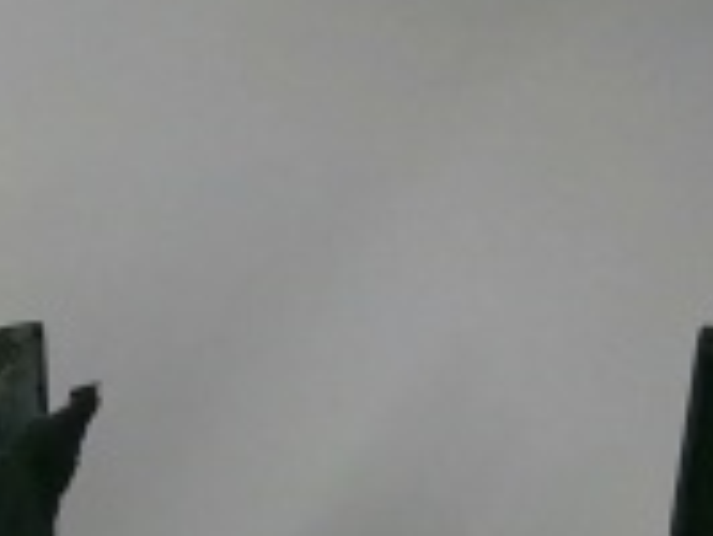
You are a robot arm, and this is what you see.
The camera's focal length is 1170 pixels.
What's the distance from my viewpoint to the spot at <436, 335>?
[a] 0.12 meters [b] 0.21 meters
[b] 0.21 meters
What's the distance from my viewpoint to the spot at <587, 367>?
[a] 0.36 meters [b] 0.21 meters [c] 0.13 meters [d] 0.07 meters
[b] 0.21 meters
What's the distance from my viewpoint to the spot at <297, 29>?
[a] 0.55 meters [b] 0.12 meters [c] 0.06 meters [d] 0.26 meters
[d] 0.26 meters
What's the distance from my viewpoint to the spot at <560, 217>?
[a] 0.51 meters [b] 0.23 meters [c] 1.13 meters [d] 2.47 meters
[b] 0.23 meters
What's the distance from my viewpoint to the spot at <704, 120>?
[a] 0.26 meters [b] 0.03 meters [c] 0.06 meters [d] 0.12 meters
[a] 0.26 meters
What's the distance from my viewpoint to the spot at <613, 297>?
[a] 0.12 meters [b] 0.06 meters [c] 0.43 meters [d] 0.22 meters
[d] 0.22 meters
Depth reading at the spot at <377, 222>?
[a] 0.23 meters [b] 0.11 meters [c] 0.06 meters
[a] 0.23 meters
